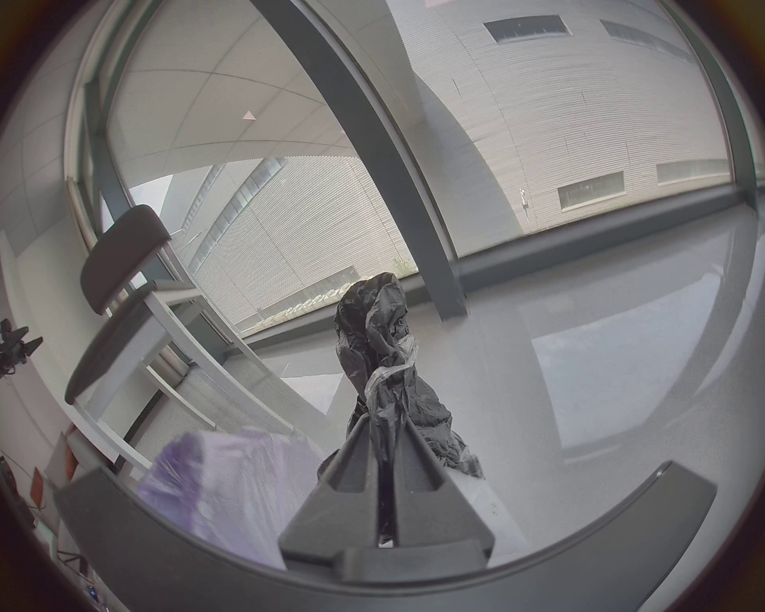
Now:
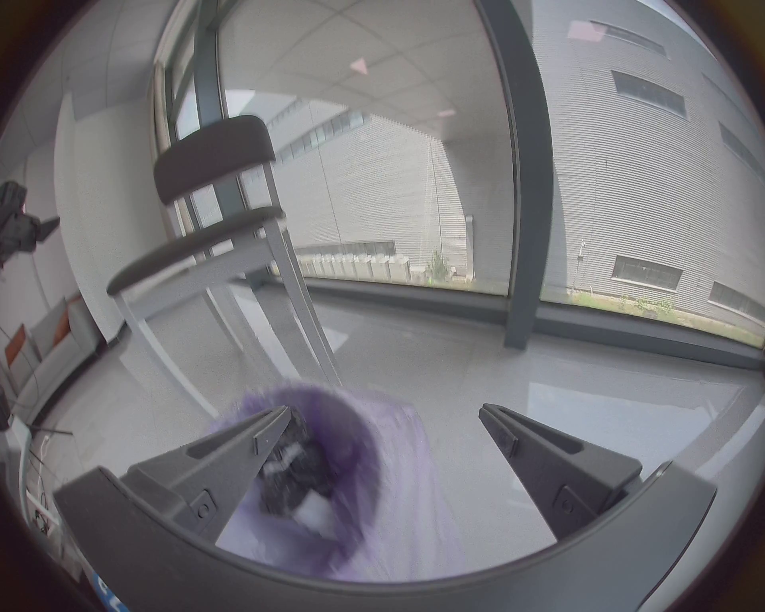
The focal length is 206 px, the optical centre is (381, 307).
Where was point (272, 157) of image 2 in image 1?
[168, 237]
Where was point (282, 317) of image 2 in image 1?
[243, 379]
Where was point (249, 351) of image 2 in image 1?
[220, 423]
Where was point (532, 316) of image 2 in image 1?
[453, 277]
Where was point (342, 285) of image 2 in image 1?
[285, 327]
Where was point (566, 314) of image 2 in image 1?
[498, 255]
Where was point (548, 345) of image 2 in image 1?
[492, 297]
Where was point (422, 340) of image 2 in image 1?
hidden
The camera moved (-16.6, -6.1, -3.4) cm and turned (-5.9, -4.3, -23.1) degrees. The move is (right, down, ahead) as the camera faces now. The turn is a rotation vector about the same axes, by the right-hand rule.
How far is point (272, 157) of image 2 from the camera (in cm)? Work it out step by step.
Same point in image 1: (168, 237)
Lens distortion: too large to triangulate
Depth by eye ≈ 49.7 cm
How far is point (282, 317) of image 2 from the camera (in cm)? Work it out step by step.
Same point in image 1: (243, 379)
Lens distortion: too large to triangulate
Depth by eye ≈ 89.1 cm
